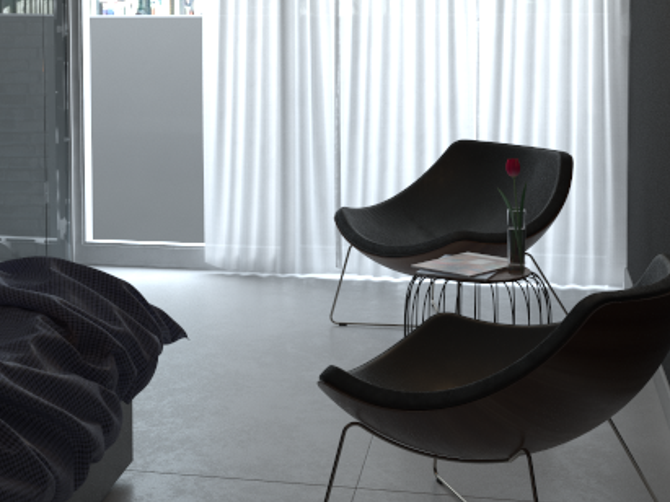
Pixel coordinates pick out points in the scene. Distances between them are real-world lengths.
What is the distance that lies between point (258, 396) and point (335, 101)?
205 cm

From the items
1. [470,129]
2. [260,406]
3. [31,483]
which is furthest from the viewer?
[470,129]

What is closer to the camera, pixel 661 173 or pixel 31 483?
pixel 31 483

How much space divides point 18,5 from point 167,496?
110 inches

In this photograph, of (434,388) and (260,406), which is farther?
(260,406)

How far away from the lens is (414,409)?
127 inches

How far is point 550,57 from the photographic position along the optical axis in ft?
20.6

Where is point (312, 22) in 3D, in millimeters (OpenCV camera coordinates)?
(-97, -1010, 6341)

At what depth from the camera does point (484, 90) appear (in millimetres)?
6374

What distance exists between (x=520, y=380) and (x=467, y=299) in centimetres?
310

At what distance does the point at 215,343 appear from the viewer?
5.42m

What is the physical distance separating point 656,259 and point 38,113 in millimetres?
3408

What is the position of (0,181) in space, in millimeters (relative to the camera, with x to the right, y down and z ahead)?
(-1364, -276, 5796)

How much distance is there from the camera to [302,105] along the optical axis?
645cm

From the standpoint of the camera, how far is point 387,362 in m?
3.79

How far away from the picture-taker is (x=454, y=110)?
250 inches

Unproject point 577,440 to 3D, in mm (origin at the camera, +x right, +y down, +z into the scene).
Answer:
(694, 542, 4409)

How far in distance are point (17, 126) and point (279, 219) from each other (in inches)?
51.2

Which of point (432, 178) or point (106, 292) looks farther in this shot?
point (432, 178)

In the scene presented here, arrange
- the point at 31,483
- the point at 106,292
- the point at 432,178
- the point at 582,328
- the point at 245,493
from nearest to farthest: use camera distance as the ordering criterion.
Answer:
the point at 31,483, the point at 582,328, the point at 106,292, the point at 245,493, the point at 432,178

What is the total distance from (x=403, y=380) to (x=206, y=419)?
0.96 metres

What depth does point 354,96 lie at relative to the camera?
20.9 ft

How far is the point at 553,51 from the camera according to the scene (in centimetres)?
632
